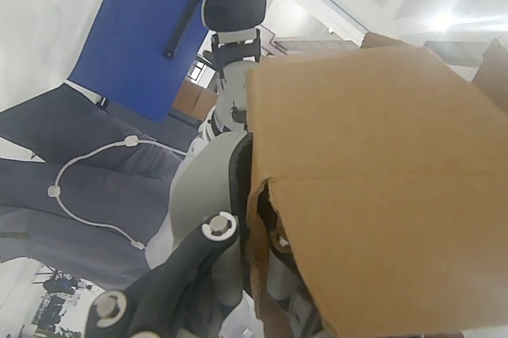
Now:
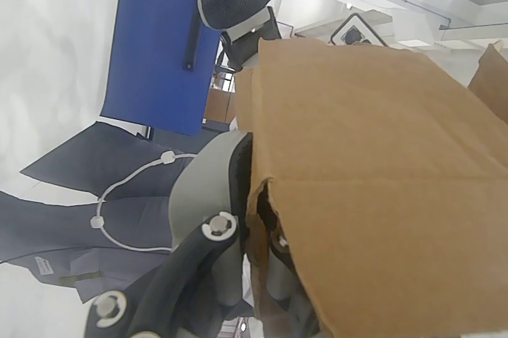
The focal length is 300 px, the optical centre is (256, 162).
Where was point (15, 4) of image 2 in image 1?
out of view
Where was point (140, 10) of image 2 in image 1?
out of view
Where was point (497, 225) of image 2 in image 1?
moved
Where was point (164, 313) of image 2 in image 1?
on the gripper
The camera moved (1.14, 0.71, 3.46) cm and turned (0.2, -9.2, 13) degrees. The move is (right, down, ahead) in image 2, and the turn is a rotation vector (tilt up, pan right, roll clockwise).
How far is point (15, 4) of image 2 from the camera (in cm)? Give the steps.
Same point in image 1: out of view, so can't triangulate
Depth by eye ≈ 23.5 cm
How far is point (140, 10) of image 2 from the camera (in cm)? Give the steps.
Same point in image 1: out of view, so can't triangulate
Depth by eye ≈ 54.5 cm
